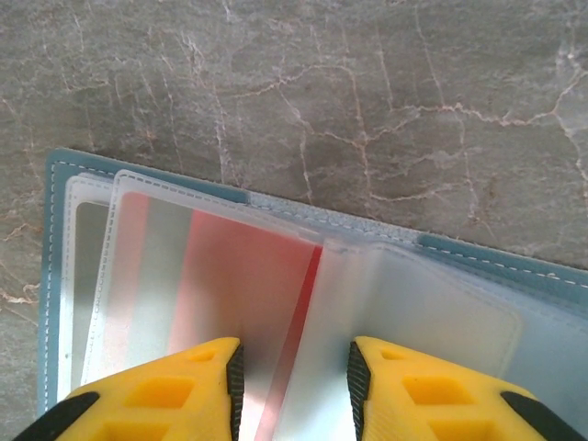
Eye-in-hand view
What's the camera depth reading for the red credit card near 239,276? approx. 90 mm
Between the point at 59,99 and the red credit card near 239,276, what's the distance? approx. 68 mm
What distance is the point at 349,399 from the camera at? approx. 89 mm
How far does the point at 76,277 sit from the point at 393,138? approx. 94 mm
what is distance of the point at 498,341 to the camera approx. 81 mm
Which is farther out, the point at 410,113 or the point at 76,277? the point at 76,277
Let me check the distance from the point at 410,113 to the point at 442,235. approx. 30 mm
